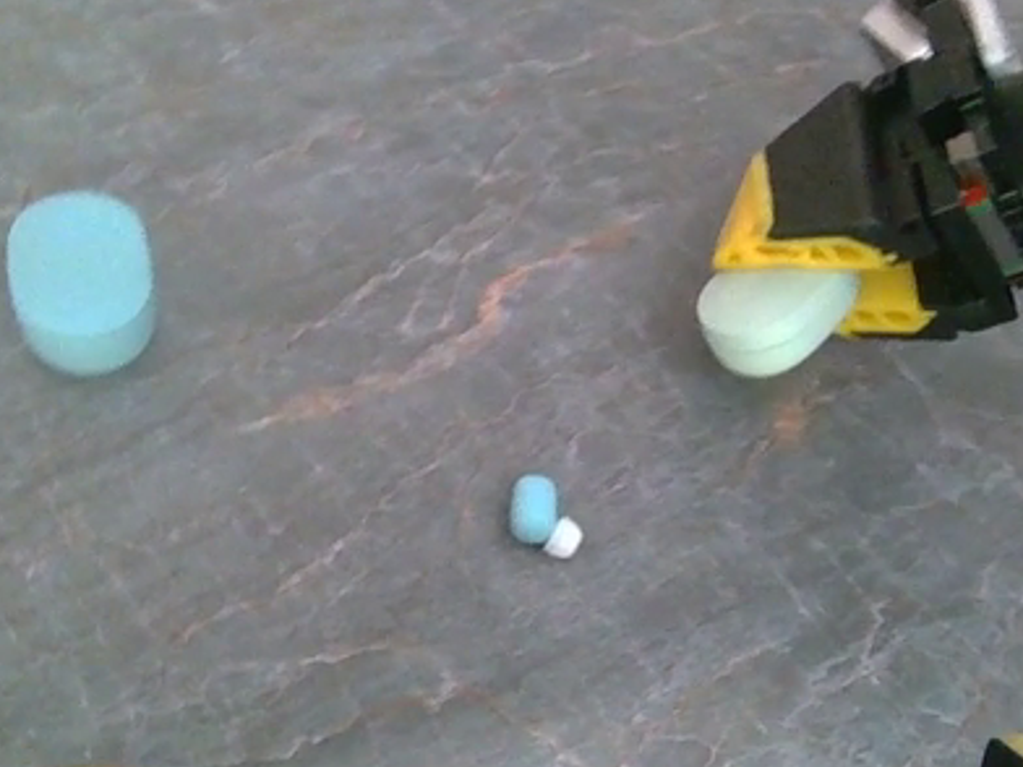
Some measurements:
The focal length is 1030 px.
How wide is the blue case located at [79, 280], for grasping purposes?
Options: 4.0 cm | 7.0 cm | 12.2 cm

4.0 cm

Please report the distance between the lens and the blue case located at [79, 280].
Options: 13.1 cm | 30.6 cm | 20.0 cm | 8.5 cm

30.6 cm

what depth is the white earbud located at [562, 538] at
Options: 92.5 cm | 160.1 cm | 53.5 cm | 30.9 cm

30.9 cm

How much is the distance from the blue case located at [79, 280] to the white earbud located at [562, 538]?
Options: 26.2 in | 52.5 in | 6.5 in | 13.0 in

6.5 in

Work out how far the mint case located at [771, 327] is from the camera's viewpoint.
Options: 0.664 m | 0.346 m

0.346 m

